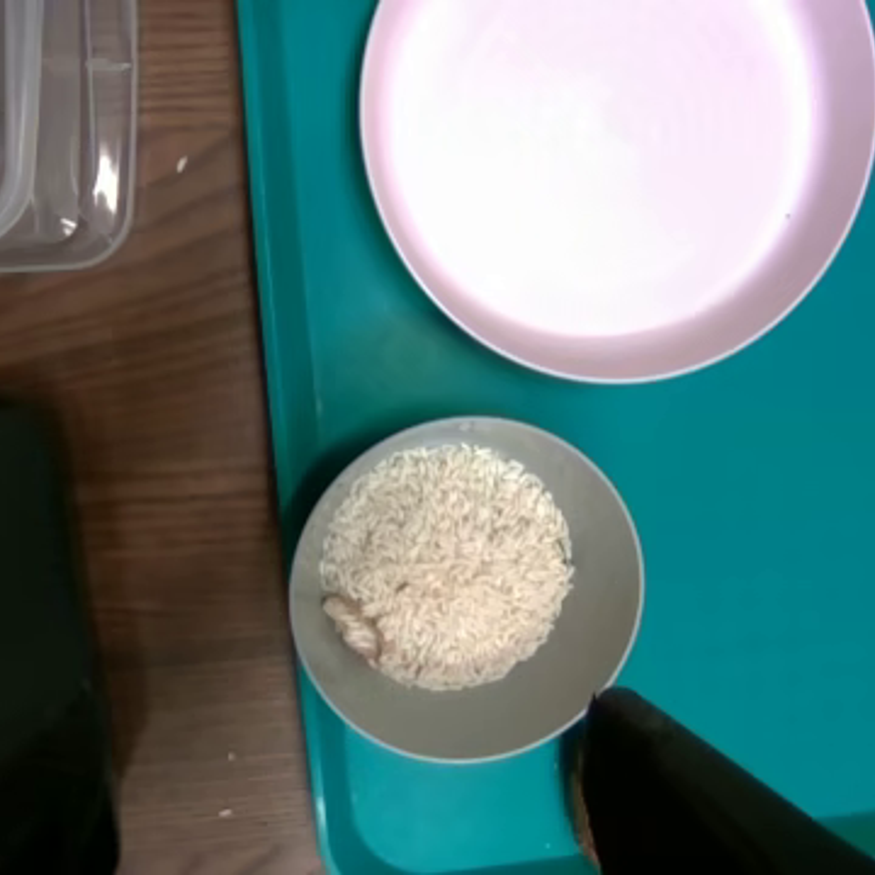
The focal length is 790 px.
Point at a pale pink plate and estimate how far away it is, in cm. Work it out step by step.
Pixel: (618, 144)
Opposite edges: (373, 190), (864, 190)
Apparent span = 864 - 373 = 491 px
Actual span ≈ 17.8 cm
Depth = focal length · actual span / apparent span = 790 · 17.8 / 491 = 28.6 cm
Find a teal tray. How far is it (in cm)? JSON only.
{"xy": [759, 453], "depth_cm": 31.5}
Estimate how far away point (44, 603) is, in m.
0.30
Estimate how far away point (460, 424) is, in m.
0.28
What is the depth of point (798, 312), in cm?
30.9
